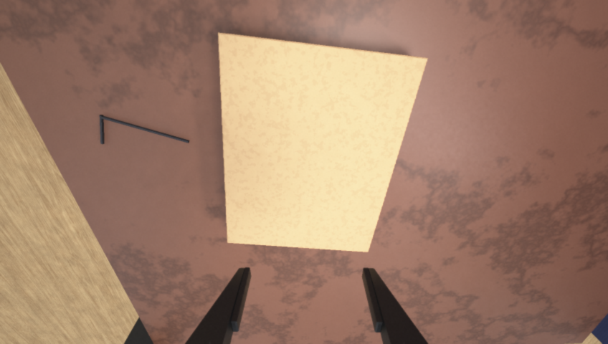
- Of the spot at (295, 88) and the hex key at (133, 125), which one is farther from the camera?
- The hex key at (133, 125) is deeper.
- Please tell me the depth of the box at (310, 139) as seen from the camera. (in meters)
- About 0.215 m from the camera.
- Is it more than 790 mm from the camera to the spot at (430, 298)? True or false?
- false
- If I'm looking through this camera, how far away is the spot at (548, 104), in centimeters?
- Around 23.9 cm.
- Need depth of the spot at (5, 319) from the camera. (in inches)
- Roughly 52.8 in from the viewpoint.
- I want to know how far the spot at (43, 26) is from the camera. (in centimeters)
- That's 20.1 cm.
